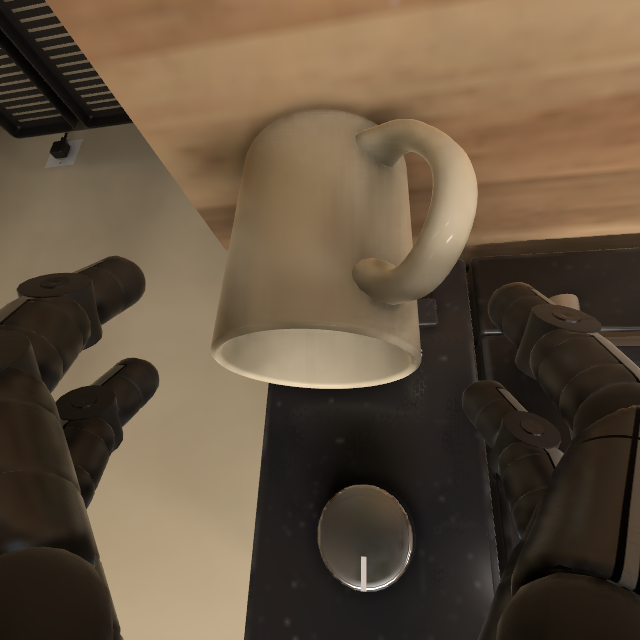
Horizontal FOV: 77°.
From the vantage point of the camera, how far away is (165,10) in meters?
0.13

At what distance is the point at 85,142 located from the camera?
101.2 centimetres

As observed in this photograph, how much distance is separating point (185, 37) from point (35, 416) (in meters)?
0.14

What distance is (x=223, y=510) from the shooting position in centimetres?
60.2

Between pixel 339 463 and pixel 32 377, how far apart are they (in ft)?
0.50

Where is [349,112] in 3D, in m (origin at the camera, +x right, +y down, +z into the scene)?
(0.012, -0.084, 0.162)

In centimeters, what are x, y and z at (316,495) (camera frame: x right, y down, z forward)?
(-0.2, 8.4, 19.3)

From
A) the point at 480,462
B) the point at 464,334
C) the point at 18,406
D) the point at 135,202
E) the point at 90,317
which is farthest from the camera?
the point at 135,202

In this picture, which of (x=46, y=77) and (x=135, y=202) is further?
(x=135, y=202)

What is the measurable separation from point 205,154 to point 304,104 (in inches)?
2.15

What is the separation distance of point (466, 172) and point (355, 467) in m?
0.14

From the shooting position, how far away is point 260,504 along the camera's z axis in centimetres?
19.7

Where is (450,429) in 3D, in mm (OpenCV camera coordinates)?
(63, 53, 194)

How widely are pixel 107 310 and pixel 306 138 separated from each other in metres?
0.09

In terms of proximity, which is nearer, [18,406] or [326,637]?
[18,406]

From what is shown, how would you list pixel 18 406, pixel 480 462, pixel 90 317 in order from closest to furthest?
pixel 18 406 < pixel 90 317 < pixel 480 462

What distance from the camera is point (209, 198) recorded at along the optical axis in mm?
214

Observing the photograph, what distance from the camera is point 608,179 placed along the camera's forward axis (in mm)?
189

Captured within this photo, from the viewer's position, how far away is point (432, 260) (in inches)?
4.33

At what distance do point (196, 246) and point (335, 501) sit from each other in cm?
72.7

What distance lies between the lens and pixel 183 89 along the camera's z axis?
15.6 cm

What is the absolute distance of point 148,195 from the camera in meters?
0.90

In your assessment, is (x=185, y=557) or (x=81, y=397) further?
(x=185, y=557)
